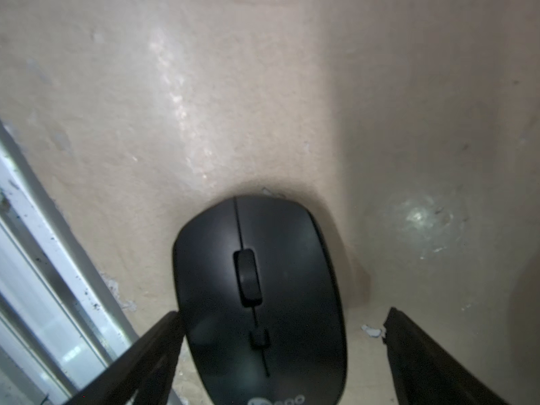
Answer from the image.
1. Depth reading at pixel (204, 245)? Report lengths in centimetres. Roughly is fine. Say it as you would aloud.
eight centimetres
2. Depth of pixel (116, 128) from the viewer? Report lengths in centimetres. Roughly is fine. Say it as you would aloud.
eight centimetres
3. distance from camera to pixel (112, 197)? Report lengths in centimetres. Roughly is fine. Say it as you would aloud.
nine centimetres
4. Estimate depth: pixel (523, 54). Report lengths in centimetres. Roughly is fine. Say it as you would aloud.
seven centimetres
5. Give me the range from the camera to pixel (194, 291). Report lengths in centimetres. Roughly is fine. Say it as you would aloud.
eight centimetres
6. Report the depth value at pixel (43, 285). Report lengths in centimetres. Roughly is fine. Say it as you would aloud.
eleven centimetres
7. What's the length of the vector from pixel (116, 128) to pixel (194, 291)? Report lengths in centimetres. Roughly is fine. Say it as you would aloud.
six centimetres
